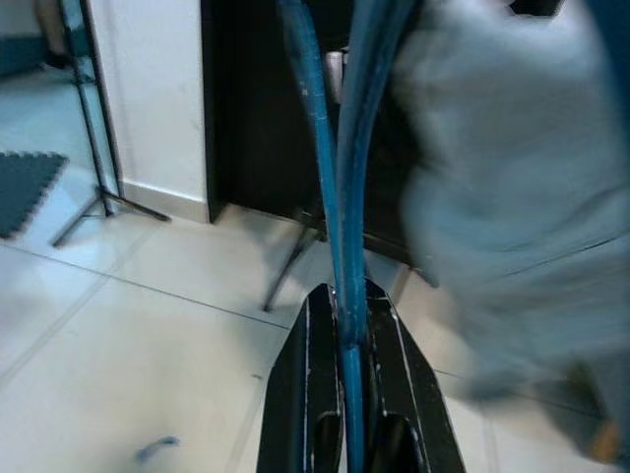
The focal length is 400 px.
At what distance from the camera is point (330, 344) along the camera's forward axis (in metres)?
0.075

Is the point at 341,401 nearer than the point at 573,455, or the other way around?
the point at 341,401

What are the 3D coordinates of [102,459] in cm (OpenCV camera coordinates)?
(-41.1, 42.9, 76.8)

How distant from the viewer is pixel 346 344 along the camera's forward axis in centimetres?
7.7

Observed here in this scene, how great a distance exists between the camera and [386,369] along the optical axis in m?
0.072

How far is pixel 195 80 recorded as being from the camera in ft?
3.311

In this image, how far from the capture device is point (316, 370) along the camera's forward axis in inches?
2.82

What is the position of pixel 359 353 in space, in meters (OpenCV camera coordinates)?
(0.008, 0.022, 0.076)

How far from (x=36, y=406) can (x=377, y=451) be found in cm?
99.2

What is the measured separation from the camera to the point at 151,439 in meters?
0.794

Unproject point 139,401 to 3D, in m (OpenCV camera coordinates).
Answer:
(-0.373, 0.347, 0.840)

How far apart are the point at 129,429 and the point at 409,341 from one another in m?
0.906

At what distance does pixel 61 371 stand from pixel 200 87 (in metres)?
0.737

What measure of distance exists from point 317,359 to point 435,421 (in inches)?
0.88

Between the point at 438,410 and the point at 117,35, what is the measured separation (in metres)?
1.179

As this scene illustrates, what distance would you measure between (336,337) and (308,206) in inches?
31.19

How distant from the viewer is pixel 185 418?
2.696 feet

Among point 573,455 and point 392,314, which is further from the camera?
point 573,455

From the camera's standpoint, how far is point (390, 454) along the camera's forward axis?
66mm

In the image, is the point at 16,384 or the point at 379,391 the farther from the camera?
the point at 16,384

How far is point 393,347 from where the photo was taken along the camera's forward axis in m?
0.077
